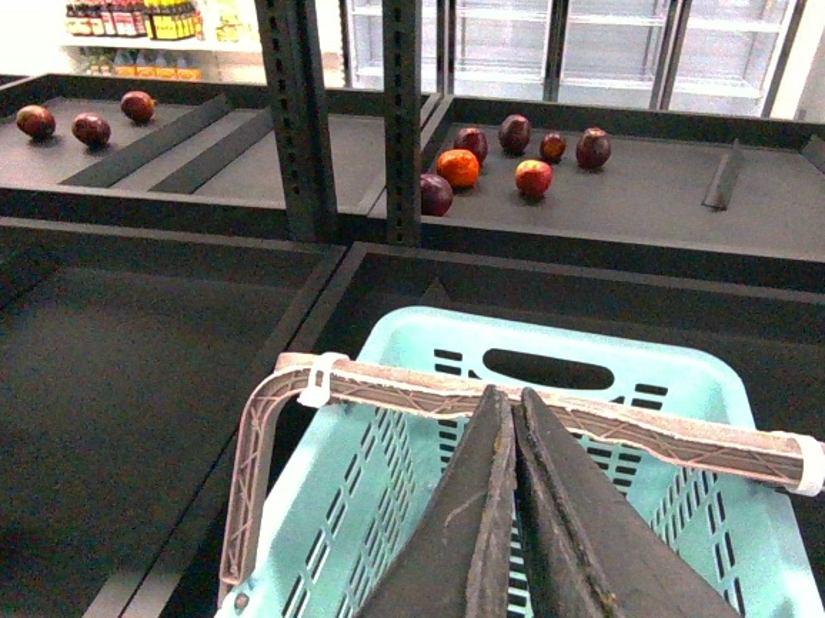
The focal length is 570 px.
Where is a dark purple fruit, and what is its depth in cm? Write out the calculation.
Pixel: (515, 126)
Endpoints: (514, 114), (514, 154)
Size in pixels = 154 - 114 = 40 px
Actual size ≈ 10.0 cm
Depth = focal length · actual size / size in pixels = 570 · 10.0 / 40 = 142.5 cm
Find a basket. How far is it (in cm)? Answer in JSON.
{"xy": [344, 507], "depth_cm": 38.3}
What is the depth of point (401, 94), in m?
0.705
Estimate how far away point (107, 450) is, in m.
0.598
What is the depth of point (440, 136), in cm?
139.1
